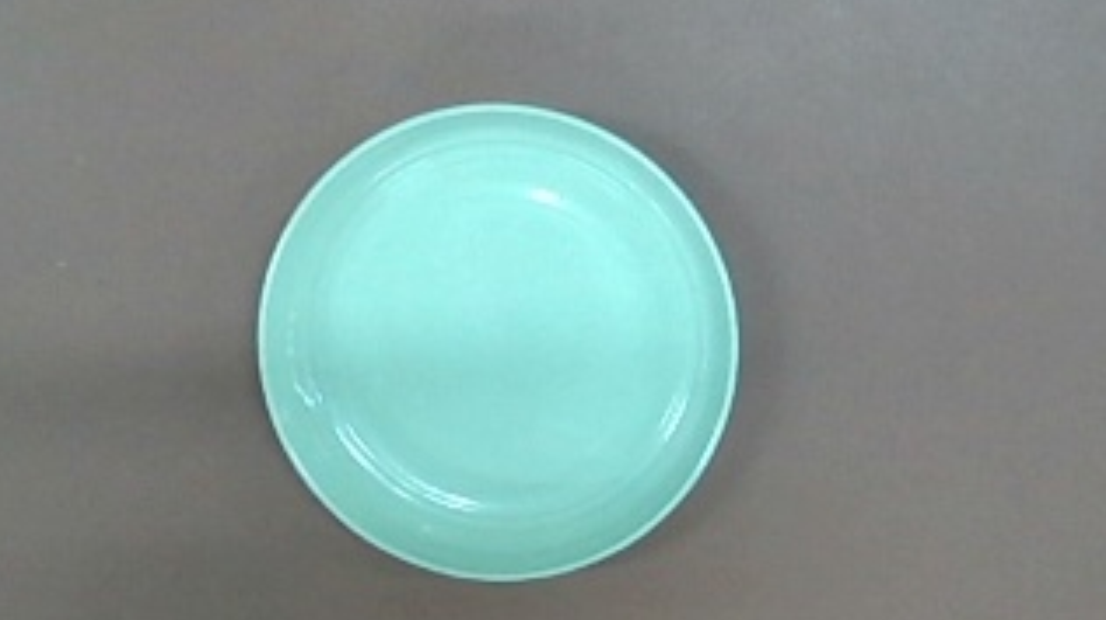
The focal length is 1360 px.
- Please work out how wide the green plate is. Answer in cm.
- 19.6cm
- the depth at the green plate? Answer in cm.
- 57.7cm
